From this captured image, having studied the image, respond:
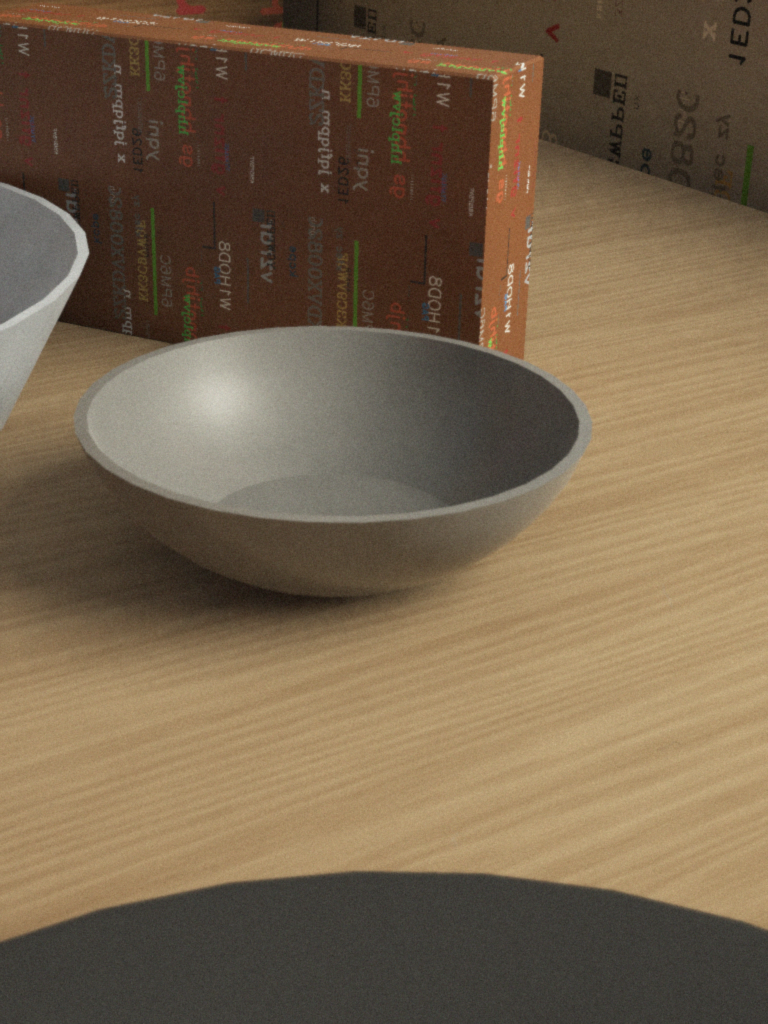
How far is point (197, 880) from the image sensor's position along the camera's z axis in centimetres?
27.8

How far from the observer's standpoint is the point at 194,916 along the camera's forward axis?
0.24 meters

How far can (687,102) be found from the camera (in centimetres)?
71.1

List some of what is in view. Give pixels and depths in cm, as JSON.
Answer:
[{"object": "box", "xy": [275, 174], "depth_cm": 48.0}]

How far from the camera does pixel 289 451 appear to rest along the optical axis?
425 millimetres

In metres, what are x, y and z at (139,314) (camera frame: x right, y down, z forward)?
(-0.078, -0.063, 0.521)

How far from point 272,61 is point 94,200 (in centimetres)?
8.0

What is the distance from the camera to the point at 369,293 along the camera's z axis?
1.580 feet

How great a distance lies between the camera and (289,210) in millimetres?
483

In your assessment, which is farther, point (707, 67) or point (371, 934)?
point (707, 67)

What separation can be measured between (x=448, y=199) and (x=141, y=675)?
185mm

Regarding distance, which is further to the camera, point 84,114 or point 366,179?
point 84,114

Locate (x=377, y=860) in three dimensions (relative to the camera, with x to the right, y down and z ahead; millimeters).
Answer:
(-1, 61, 285)

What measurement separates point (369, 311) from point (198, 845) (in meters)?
0.23

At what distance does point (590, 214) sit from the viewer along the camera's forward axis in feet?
2.22

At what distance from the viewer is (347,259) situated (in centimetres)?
48.0

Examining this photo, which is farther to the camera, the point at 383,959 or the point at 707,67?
the point at 707,67

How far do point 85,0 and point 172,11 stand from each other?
5.4 centimetres
